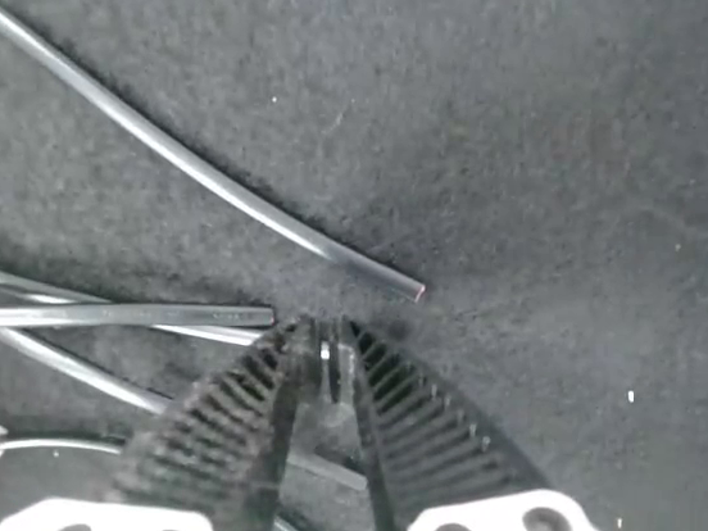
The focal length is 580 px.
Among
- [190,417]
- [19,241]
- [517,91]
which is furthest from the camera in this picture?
[19,241]

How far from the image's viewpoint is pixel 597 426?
0.466 feet

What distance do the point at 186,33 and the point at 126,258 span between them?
0.053 metres

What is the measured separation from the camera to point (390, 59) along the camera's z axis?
116 millimetres

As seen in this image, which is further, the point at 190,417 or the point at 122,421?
the point at 122,421

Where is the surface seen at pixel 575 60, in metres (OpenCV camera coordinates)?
(0.043, -0.040, 0.113)

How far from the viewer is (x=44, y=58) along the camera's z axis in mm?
121

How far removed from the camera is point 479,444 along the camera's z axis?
3.58 inches

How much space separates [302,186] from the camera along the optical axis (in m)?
0.127

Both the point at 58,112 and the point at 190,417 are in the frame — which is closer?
the point at 190,417

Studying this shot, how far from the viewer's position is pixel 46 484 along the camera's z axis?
0.164 metres

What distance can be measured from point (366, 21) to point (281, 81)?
2.1 centimetres

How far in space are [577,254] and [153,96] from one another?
0.318ft

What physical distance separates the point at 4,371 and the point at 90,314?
0.034 m

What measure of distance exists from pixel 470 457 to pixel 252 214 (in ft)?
0.226

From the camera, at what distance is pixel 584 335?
134 millimetres

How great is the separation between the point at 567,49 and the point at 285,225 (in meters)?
0.067

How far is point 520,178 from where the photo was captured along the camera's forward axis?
0.122 meters

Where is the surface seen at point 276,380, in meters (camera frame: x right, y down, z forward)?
(-0.014, 0.021, 0.107)

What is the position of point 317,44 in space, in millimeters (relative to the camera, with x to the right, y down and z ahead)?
(-7, -44, 116)

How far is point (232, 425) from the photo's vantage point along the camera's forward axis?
0.096 meters

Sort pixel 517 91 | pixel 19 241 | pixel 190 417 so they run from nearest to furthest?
pixel 190 417
pixel 517 91
pixel 19 241

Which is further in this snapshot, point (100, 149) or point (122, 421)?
point (122, 421)
